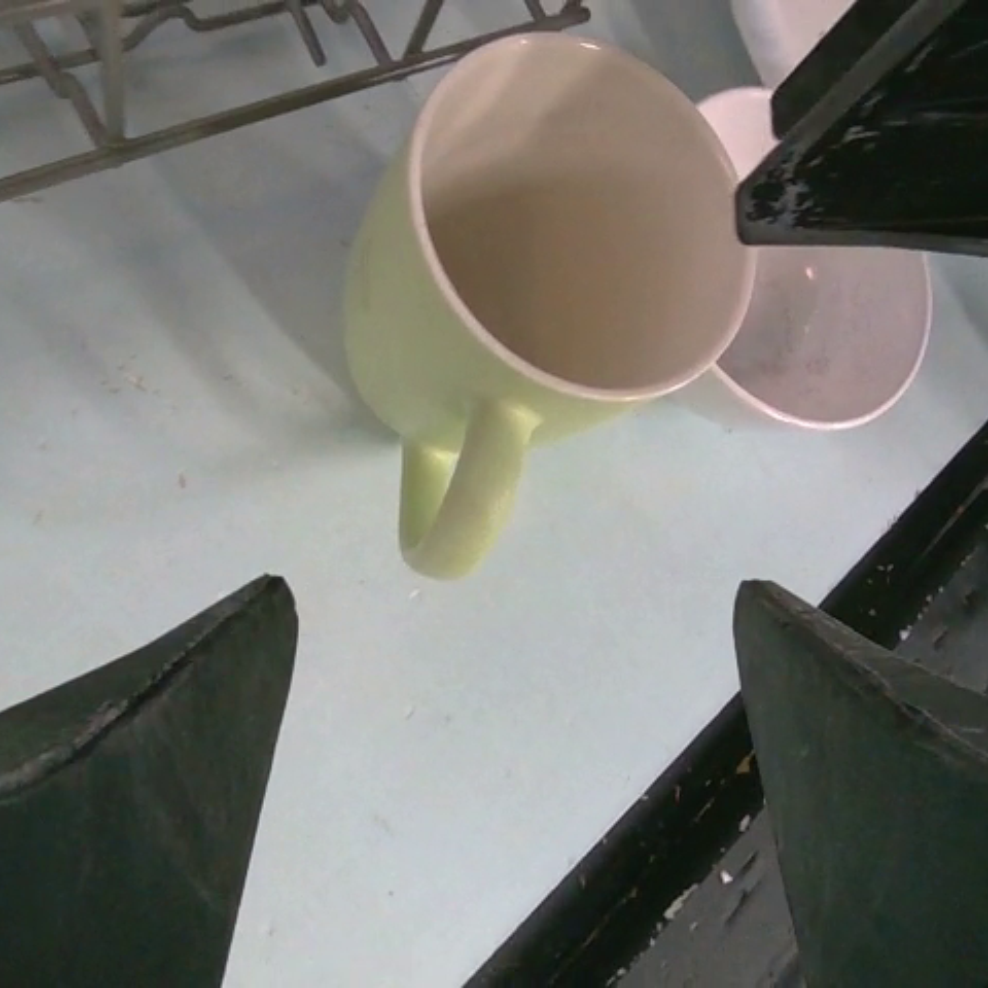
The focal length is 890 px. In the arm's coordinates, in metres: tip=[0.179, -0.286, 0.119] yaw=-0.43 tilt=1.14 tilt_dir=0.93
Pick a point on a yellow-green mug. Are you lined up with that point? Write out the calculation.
Yellow-green mug: pixel (548, 287)
Going straight down, the gripper lands at: (349, 634)
Gap right in the image ≈ 0.039 m
Gap up in the image ≈ 0.092 m
Image right, in the arm's axes = (cos(yaw), sin(yaw)) = (cos(-0.43), sin(-0.43)) = (0.909, -0.417)
Image up, in the arm's axes = (-sin(yaw), cos(yaw)) = (0.417, 0.909)
Move = gap right * image right + gap up * image up = 0.039 * (0.909, -0.417) + 0.092 * (0.417, 0.909) = (0.074, 0.067) m
Goal = tip + move = (0.179, -0.286) + (0.074, 0.067) = (0.253, -0.219) m
Length of the move = sqrt(0.074^2 + 0.067^2) = 0.100 m
Lined up (within 0.02 m)? 0.100 >= 0.02, so no
